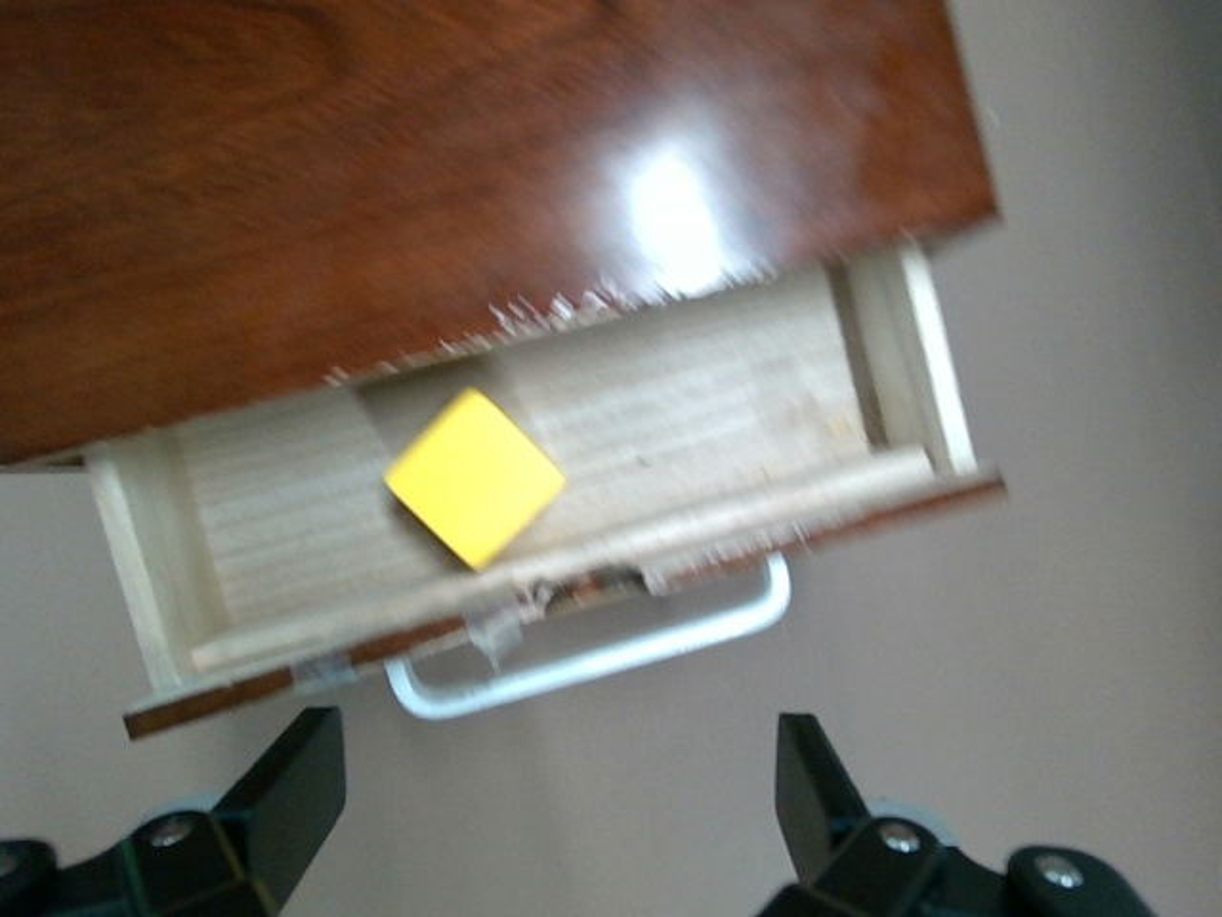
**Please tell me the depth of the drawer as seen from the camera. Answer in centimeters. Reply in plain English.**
I'd say 33.3 cm.

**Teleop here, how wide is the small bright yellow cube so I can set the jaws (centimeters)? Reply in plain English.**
Just about 5.1 cm.

